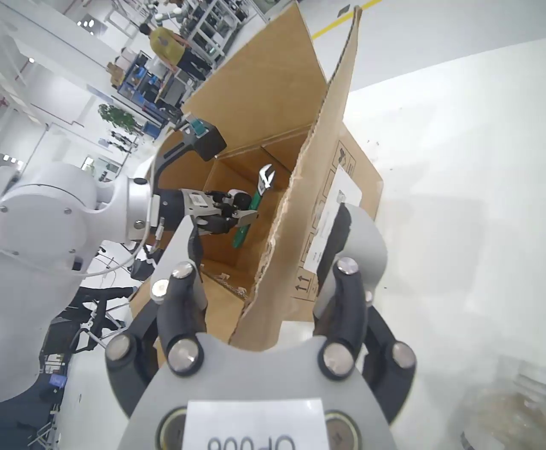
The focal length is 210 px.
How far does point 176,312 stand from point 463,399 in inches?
11.92

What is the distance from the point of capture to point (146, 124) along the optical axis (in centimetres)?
514.0

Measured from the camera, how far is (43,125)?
4796 mm

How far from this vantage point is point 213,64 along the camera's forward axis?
425.3 centimetres

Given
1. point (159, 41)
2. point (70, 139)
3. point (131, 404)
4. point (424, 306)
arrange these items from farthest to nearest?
point (70, 139), point (159, 41), point (424, 306), point (131, 404)

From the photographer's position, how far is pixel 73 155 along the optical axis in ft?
17.618

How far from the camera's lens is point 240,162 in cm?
41.0

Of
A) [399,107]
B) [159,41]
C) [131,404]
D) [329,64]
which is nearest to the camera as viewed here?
[131,404]

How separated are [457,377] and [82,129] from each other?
761.0cm

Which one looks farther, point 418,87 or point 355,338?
point 418,87

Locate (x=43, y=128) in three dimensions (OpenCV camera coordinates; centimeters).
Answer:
(-574.8, -230.0, 483.6)

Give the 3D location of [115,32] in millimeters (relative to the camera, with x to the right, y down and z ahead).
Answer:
(-3514, -4343, 4361)

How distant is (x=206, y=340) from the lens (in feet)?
0.204

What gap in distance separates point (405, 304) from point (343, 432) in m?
0.269

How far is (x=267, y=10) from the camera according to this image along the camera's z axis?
108.44 inches

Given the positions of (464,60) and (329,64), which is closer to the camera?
(464,60)

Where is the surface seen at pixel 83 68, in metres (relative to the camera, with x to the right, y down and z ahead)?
(-4.022, -3.303, 4.137)

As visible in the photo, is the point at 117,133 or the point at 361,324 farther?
the point at 117,133

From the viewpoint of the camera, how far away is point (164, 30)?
3.576 metres

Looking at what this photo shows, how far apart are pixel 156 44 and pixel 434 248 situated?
5292mm

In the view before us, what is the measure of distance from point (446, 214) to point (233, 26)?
5.635m

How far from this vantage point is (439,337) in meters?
0.215

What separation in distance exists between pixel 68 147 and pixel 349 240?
772.3cm
